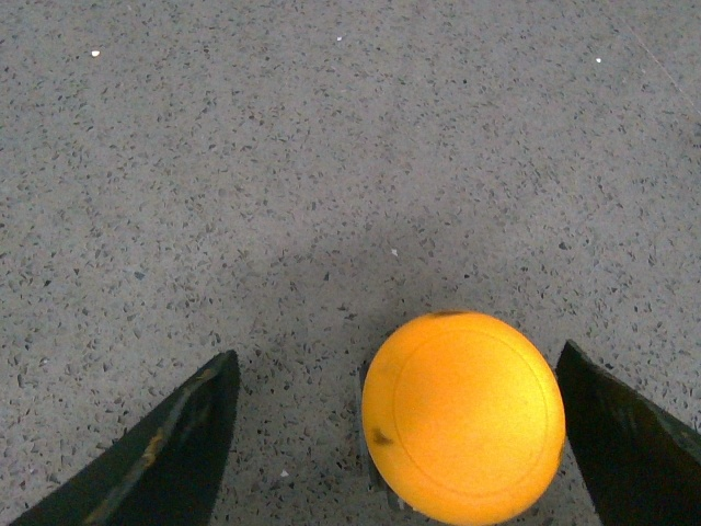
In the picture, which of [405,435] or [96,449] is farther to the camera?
[96,449]

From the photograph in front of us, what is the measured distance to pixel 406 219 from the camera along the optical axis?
0.182 meters

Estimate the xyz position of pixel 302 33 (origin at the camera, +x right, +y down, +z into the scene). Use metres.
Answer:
(-0.024, -0.122, 0.224)

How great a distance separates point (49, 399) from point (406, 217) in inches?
5.70

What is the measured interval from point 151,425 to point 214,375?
16mm

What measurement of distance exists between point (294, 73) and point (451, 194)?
0.098m

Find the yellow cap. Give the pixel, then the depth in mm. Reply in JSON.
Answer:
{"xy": [462, 414], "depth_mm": 76}

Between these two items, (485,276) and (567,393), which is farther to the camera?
(485,276)

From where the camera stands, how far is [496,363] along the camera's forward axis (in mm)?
80

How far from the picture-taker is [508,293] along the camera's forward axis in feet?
0.563

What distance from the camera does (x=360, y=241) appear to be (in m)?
0.176

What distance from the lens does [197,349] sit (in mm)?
155

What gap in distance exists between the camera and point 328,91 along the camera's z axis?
209 mm

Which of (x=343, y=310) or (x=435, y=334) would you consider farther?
(x=343, y=310)

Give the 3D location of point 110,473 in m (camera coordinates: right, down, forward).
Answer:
(-0.035, 0.030, 0.064)

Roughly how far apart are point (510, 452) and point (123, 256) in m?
0.152

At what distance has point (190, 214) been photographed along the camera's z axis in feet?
0.580

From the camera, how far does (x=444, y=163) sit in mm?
194
